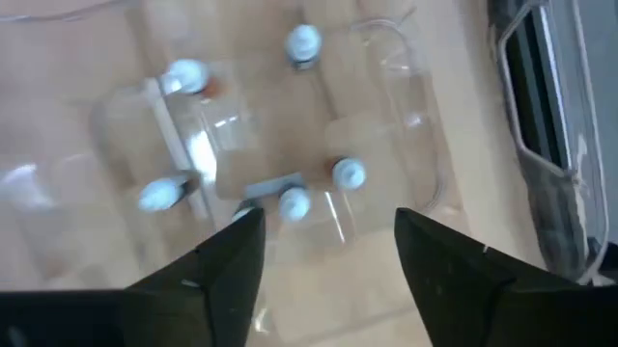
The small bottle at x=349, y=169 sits eight centimetres from the gripper's fingertips.
